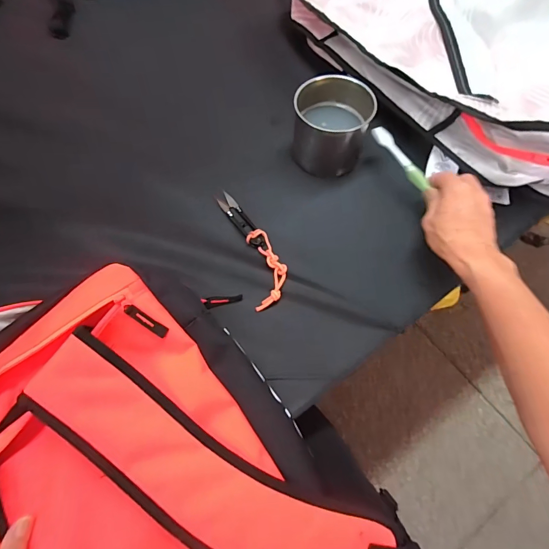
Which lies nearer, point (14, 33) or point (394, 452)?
point (14, 33)

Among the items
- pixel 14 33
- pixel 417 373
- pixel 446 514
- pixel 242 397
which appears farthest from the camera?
pixel 417 373

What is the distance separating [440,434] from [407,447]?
10.7 centimetres

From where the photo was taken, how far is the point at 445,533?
990mm

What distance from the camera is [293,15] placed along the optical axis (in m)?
0.610

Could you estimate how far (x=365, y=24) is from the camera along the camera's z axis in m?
0.545

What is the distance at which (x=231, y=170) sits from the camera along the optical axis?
54.3cm

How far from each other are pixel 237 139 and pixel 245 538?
50.0cm

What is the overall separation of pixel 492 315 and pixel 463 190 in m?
0.135

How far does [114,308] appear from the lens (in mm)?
359

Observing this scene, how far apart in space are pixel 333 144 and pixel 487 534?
3.520ft

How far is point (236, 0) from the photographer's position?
0.711 m

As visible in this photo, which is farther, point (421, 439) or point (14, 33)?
point (421, 439)

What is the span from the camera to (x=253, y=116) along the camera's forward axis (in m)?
0.577

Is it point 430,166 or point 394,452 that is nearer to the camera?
point 430,166

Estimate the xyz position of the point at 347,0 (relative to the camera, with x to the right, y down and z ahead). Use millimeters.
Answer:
(118, -444, 567)

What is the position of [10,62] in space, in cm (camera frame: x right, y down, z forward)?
(-47.6, -38.2, 60.7)

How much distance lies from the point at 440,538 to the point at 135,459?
97.8 cm

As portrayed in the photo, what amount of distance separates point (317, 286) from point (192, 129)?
11.95 inches

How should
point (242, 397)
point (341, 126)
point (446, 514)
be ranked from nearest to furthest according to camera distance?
point (242, 397)
point (341, 126)
point (446, 514)

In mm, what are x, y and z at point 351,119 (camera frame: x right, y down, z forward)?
(106, -215, 496)

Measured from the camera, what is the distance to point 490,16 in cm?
55.0

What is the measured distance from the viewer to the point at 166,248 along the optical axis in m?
0.440
